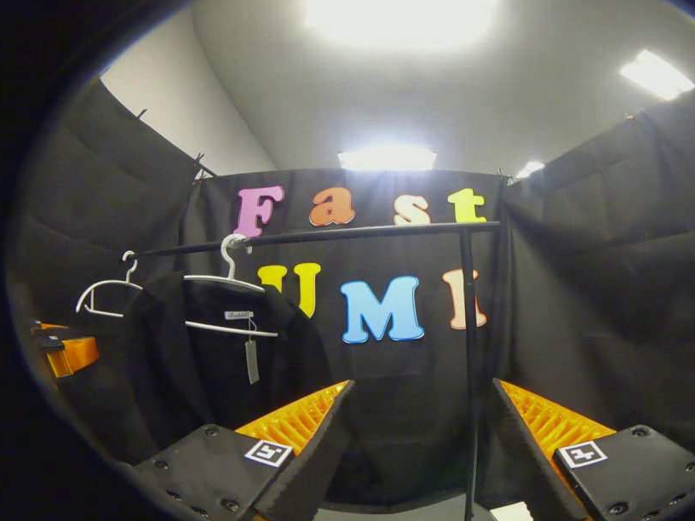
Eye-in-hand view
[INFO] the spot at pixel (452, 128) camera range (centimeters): 243
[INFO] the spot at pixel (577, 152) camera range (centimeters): 66
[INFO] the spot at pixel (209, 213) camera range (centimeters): 131
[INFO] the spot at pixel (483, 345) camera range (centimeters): 93
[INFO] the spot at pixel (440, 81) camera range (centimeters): 181
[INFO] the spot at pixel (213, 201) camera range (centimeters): 134
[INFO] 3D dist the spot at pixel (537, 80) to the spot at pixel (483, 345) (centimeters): 253
